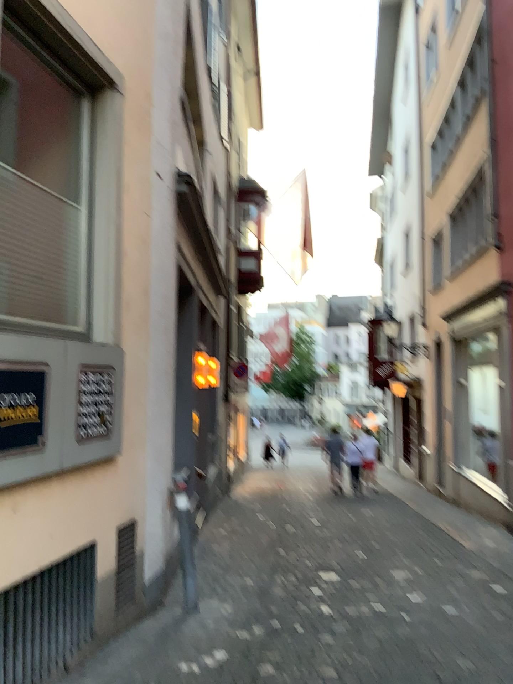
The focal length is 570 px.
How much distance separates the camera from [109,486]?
3609 mm

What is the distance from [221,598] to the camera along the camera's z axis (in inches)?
180

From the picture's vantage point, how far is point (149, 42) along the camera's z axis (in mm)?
4305

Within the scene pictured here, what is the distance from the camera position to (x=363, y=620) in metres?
4.20

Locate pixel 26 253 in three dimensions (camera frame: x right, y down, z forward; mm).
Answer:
(-1250, -441, 3109)

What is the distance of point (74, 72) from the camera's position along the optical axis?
3.63m

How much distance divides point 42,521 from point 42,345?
35.8 inches

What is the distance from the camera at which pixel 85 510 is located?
131 inches

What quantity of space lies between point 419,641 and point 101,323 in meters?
3.01

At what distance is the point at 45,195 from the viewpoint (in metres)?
3.30

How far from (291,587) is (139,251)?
3050 millimetres

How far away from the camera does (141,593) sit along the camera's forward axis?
4.07 meters

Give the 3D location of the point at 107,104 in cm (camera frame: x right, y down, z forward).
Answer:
(-100, -155, 383)

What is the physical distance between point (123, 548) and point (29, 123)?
9.68ft

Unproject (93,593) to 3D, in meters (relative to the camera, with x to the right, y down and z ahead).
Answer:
(-0.98, 1.56, 3.43)

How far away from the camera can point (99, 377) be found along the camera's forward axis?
11.2 ft

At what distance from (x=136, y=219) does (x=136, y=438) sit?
5.17 feet
